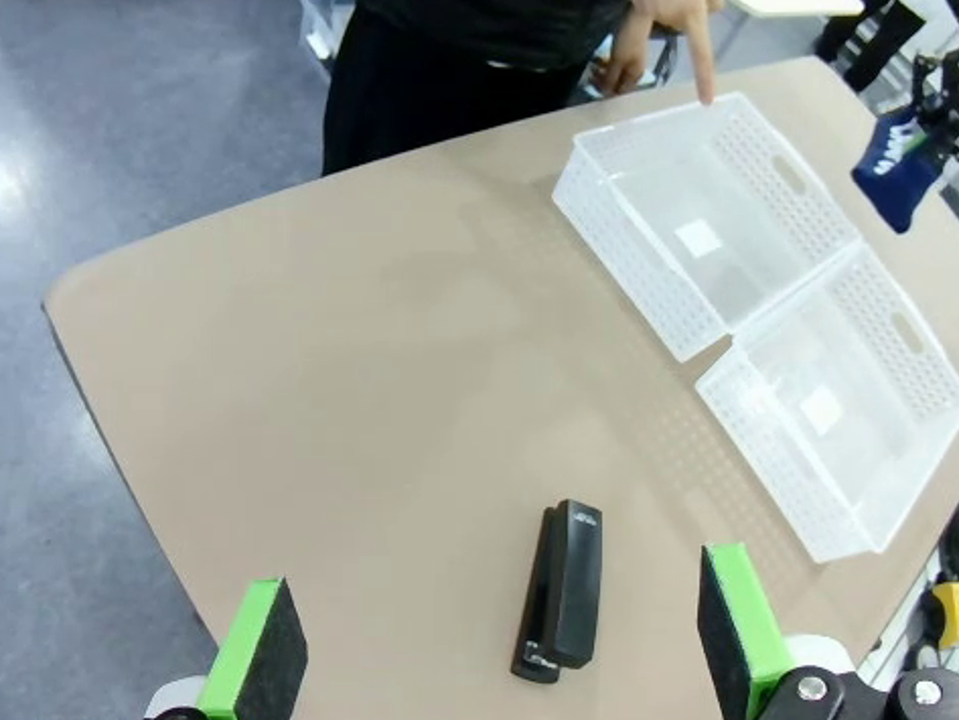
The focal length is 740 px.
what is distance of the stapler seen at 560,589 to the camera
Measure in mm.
approximately 434mm
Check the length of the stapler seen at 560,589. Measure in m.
approximately 0.120m
